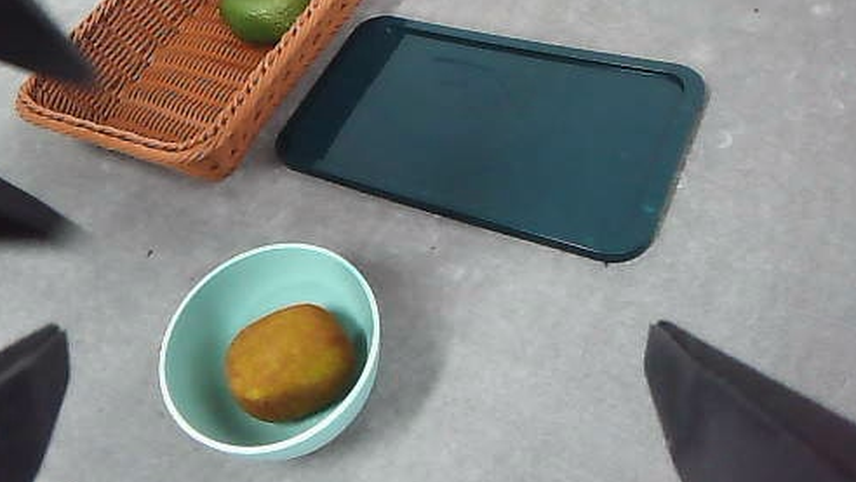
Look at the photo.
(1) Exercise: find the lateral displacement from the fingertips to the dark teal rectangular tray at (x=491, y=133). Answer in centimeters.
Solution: Right 9.2cm.
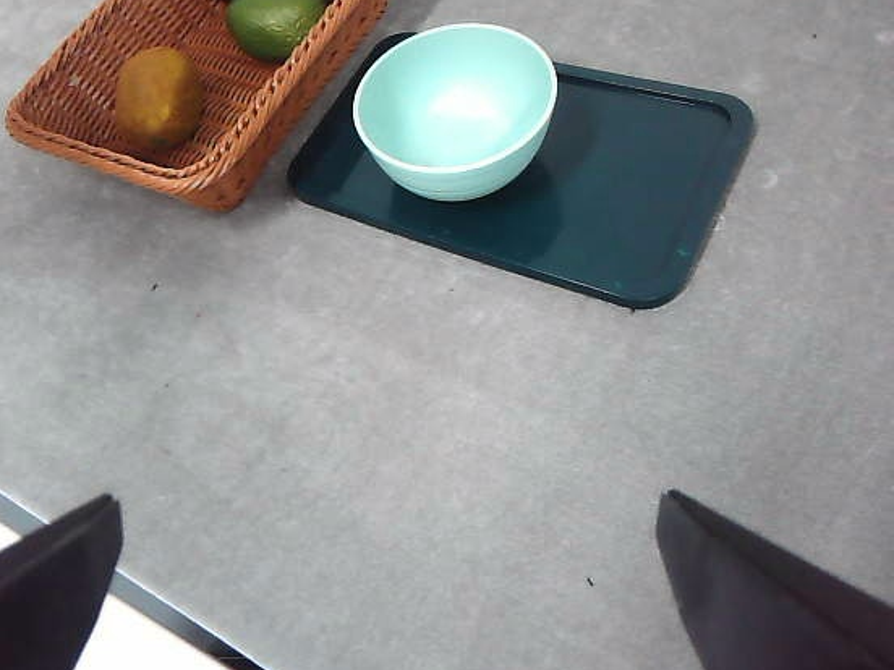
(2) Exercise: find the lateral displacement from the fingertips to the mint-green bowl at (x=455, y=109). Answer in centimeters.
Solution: Right 4.4cm.
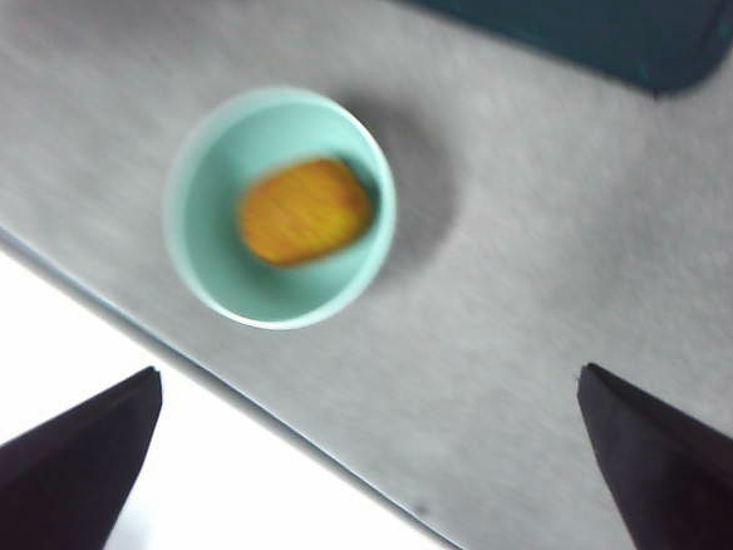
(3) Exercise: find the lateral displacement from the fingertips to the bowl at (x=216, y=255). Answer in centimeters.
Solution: Left 8.5cm.
